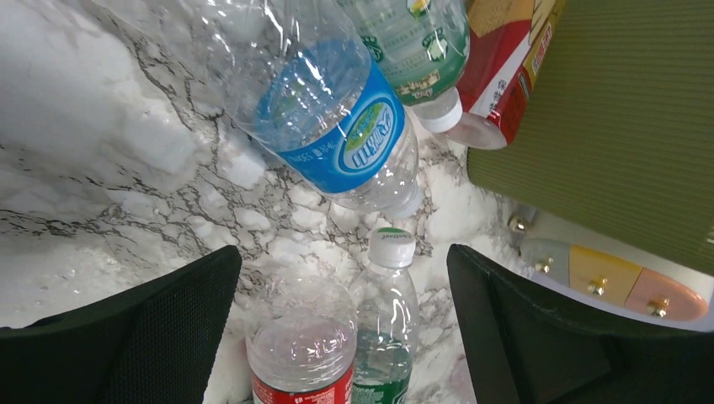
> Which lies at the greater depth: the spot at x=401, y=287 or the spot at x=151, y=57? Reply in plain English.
The spot at x=401, y=287.
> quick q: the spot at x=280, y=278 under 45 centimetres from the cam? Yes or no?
yes
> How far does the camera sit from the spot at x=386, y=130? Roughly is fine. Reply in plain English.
It's 17 centimetres away.
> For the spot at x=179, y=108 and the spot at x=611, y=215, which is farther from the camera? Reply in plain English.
The spot at x=611, y=215 is further away.
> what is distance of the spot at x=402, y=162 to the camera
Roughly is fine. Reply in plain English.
19 centimetres.
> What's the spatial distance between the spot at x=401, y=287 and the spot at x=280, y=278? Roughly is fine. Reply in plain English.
Somewhere around 9 centimetres.
